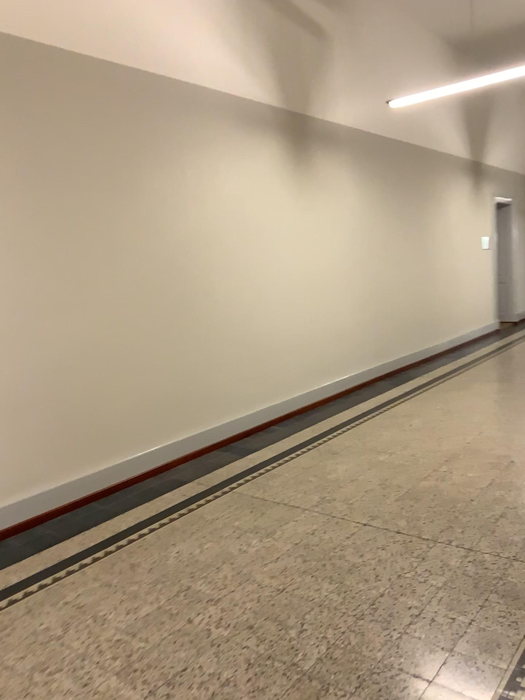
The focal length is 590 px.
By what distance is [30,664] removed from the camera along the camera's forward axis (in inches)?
91.5

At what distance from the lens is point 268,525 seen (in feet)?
11.2

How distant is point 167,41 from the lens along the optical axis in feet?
14.8

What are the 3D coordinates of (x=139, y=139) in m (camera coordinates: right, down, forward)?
(-0.92, -1.54, 4.33)

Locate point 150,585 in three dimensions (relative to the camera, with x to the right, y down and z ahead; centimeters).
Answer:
(-55, 115, 284)

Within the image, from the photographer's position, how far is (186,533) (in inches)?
134

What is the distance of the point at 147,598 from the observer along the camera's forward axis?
2723 millimetres

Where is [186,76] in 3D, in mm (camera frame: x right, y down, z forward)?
(-620, -2166, 4672)

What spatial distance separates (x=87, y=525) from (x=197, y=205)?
263 cm

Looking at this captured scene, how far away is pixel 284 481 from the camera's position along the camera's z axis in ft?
13.4

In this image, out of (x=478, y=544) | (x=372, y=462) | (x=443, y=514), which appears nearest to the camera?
(x=478, y=544)

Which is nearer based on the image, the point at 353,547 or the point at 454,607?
the point at 454,607

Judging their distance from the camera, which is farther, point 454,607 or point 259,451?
point 259,451

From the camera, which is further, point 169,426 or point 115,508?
point 169,426

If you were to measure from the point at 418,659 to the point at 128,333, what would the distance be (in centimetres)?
291

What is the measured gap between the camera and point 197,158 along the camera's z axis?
4.82 m

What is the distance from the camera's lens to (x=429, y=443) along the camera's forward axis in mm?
4652

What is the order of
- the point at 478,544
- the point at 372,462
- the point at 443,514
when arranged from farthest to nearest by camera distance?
the point at 372,462
the point at 443,514
the point at 478,544

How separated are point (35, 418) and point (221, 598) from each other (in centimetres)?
175

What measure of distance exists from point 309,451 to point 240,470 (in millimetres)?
642

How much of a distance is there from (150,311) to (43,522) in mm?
1654

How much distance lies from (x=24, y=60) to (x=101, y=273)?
1380 millimetres

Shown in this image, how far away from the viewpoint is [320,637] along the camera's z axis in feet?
7.69
